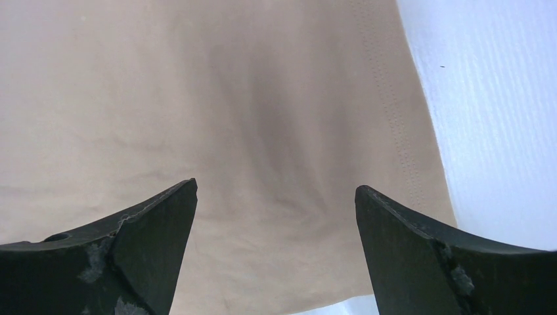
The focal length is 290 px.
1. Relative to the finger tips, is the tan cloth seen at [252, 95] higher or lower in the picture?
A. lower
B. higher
B. higher
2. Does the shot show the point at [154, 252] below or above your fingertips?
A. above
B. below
B. below
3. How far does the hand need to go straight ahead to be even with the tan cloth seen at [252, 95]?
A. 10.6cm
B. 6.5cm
B. 6.5cm
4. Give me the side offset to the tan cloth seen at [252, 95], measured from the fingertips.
left: 1.5cm
